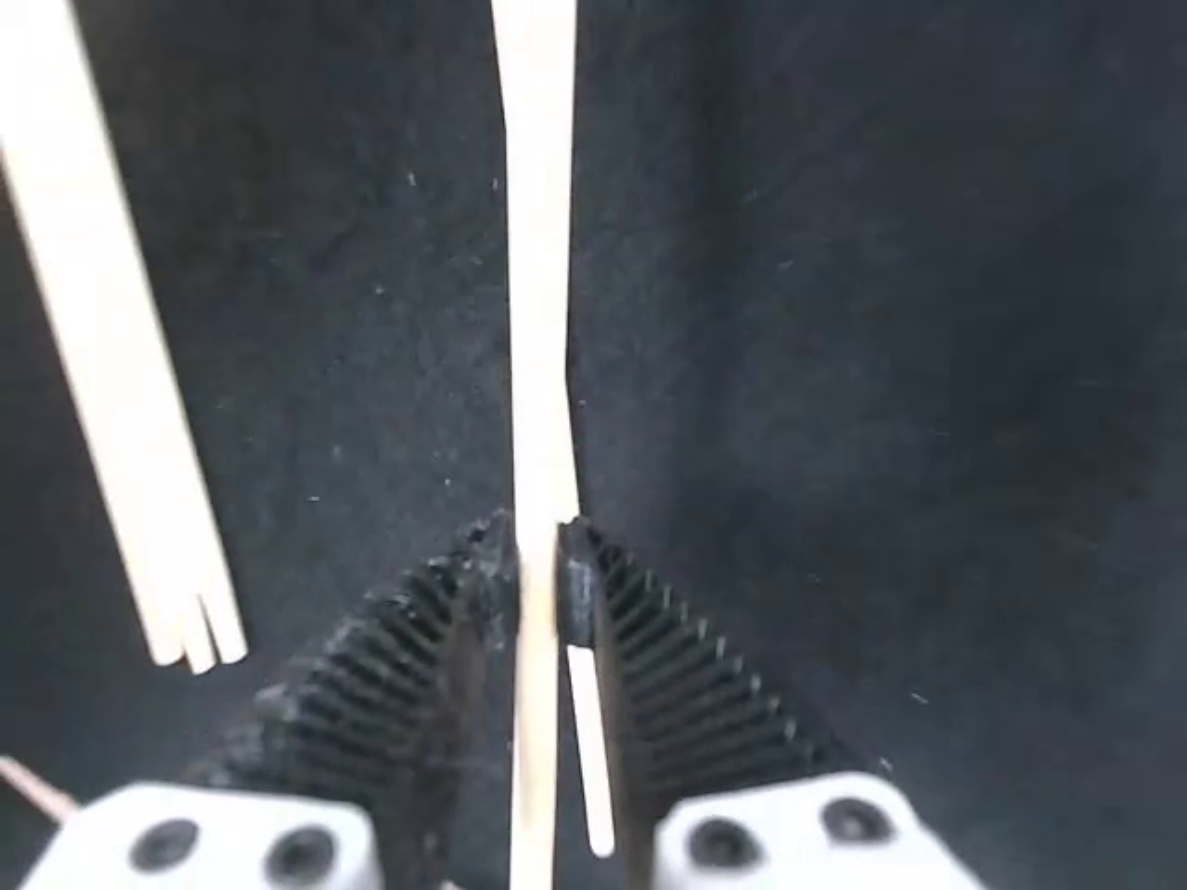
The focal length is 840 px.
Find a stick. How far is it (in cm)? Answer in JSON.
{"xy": [60, 162], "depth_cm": 15.0}
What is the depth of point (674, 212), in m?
0.157
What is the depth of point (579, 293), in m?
0.160
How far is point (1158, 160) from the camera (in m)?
0.159
